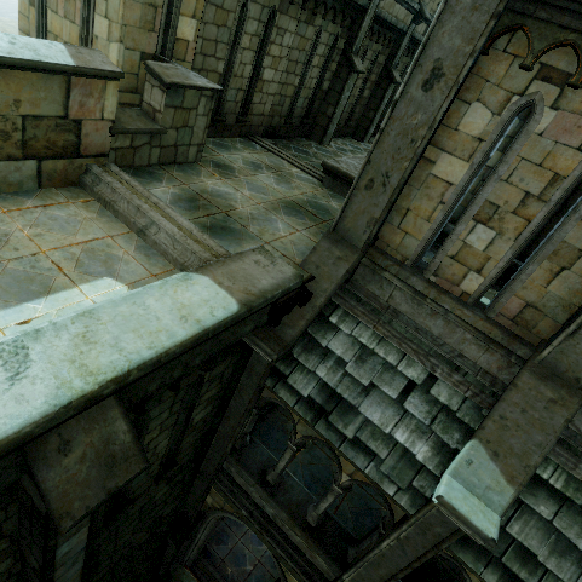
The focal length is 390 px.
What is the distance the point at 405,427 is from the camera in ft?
19.0

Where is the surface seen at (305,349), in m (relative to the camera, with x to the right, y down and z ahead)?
(0.21, 0.93, 6.33)

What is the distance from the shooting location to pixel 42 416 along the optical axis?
252cm

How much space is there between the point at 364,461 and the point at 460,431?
1.39 m

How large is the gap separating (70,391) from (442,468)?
494 cm

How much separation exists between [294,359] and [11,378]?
4243mm

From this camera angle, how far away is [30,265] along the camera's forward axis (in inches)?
170

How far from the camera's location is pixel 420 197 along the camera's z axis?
18.1 ft

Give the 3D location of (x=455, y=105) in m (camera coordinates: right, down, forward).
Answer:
(2.04, -2.33, 4.95)

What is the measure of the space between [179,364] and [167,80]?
15.7 feet

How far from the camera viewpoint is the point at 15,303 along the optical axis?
3.83 meters

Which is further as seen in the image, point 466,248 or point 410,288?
point 410,288

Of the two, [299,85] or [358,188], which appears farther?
[299,85]

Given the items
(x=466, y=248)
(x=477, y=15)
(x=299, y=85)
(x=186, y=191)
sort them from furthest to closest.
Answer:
(x=299, y=85)
(x=186, y=191)
(x=466, y=248)
(x=477, y=15)

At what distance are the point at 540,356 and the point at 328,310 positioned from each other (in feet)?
9.36

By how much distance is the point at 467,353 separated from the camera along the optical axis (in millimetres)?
5839

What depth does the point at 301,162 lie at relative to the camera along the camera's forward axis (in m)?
10.3

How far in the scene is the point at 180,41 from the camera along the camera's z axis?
725 centimetres

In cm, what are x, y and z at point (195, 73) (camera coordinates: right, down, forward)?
(-187, -423, 724)

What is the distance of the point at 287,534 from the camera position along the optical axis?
7572 mm

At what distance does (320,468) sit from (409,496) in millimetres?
4059

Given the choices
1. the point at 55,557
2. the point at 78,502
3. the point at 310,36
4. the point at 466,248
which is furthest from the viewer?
the point at 310,36
